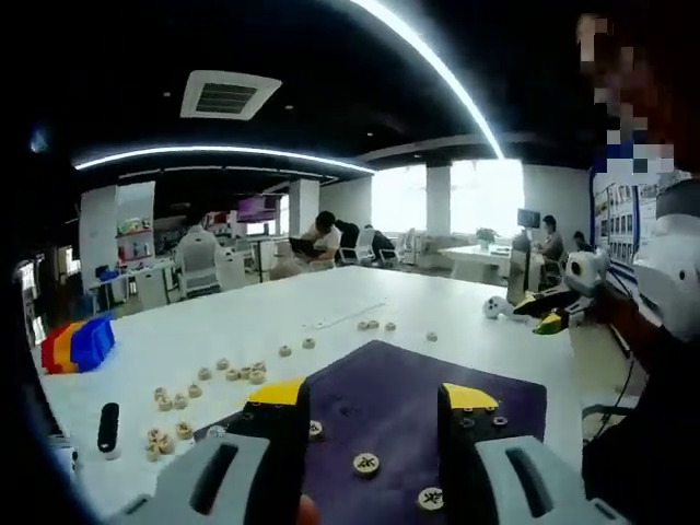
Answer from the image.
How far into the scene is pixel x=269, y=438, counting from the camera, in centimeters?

6.0cm

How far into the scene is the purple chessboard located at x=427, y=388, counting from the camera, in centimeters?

32.1cm

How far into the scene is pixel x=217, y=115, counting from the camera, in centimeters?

165.2cm

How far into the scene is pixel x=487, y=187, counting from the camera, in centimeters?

406.2cm

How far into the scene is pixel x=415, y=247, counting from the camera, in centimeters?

504.9cm

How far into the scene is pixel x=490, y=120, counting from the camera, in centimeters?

249.3cm

